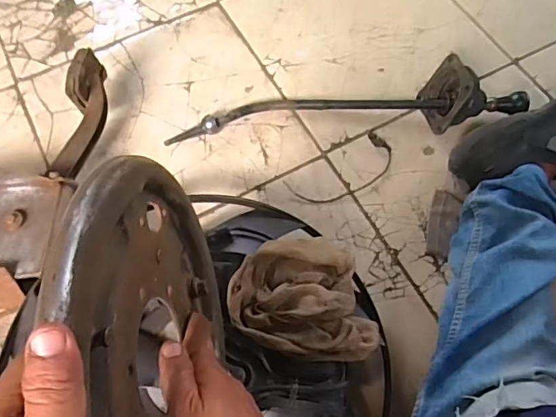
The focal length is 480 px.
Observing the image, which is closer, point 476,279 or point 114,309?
point 114,309

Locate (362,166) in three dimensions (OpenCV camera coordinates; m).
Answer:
(0.135, -0.067, 0.762)

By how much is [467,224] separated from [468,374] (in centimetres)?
24.8

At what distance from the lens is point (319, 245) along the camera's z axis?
22.75 inches

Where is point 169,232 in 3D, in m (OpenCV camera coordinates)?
(-0.095, 0.021, 0.424)

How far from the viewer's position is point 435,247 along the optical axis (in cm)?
69.9

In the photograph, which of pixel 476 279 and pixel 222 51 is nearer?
pixel 476 279

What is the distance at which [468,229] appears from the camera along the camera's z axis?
65.4 cm

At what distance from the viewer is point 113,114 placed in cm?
80.5

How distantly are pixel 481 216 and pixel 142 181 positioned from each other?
470 mm

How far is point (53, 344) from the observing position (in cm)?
21.4

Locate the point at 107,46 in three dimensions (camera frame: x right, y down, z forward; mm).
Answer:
(-304, -289, 866)

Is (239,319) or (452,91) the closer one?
(239,319)

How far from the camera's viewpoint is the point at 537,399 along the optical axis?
1.461 ft

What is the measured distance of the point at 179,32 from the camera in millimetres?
869

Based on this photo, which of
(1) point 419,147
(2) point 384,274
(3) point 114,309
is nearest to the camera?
(3) point 114,309

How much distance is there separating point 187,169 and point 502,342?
0.502 m

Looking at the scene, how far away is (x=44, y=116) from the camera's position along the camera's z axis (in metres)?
0.811

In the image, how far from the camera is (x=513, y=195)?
2.041 ft

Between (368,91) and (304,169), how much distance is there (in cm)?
17.8

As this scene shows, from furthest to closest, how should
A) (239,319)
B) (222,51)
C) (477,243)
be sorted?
(222,51), (477,243), (239,319)

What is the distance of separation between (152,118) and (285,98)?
0.224 m

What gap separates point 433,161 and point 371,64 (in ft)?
0.679
